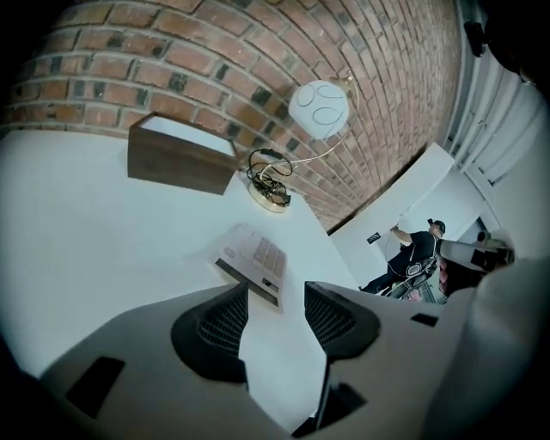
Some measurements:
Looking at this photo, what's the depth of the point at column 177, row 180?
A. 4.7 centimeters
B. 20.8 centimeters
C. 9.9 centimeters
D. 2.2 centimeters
B.
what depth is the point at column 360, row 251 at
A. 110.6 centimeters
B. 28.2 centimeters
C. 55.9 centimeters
A.
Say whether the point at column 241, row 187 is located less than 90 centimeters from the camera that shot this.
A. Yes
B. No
A.
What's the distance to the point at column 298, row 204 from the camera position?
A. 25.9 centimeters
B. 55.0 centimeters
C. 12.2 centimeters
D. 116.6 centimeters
B.
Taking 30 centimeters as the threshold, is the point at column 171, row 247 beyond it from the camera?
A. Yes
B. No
B.
